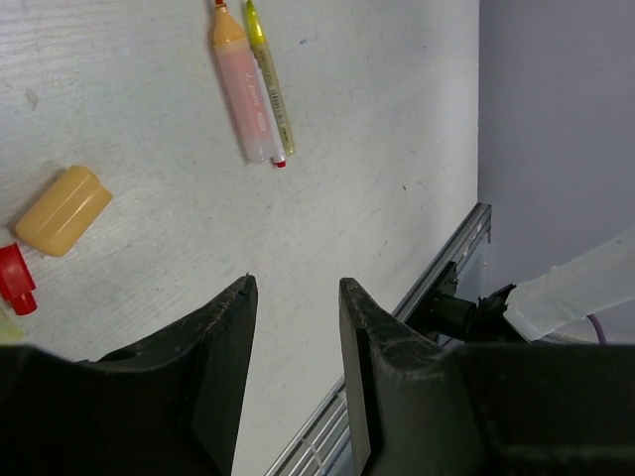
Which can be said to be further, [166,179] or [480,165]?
[480,165]

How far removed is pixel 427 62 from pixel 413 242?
0.742 feet

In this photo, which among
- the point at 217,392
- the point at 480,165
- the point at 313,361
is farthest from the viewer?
the point at 480,165

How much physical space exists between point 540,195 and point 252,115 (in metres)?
0.647

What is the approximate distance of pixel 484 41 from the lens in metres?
0.624

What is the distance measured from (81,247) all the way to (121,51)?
104 millimetres

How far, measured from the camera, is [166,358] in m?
0.074

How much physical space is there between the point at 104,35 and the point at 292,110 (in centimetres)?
14.3

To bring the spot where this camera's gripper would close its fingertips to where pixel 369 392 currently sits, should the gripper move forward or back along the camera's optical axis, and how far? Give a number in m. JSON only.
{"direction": "back", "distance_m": 0.081}

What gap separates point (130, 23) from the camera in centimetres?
20.0

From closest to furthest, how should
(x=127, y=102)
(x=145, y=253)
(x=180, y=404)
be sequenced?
1. (x=180, y=404)
2. (x=127, y=102)
3. (x=145, y=253)

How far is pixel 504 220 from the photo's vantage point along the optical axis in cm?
78.0

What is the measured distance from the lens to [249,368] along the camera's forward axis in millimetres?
321

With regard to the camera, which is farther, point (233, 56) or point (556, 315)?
point (556, 315)

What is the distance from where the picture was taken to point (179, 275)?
25.2 cm

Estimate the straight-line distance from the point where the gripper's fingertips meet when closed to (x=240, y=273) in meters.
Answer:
0.151

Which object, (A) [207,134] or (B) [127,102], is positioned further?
(A) [207,134]

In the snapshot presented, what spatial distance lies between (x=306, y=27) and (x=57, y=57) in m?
0.185

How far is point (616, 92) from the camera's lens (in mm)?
566

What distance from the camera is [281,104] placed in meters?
0.280

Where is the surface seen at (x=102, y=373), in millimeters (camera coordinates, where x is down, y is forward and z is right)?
(15, 43, -23)

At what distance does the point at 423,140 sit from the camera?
498 mm

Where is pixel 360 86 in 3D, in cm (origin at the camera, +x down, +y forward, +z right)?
(-14.8, 37.1, 4.8)

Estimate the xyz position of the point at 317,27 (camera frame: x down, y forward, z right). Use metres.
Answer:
(-0.171, 0.309, 0.006)

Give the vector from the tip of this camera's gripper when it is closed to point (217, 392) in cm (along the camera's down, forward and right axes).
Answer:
(1.9, -5.8, -1.7)

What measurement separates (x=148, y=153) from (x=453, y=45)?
0.465 metres

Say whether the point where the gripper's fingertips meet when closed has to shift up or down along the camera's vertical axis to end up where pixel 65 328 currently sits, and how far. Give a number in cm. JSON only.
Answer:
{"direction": "down", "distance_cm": 2.9}
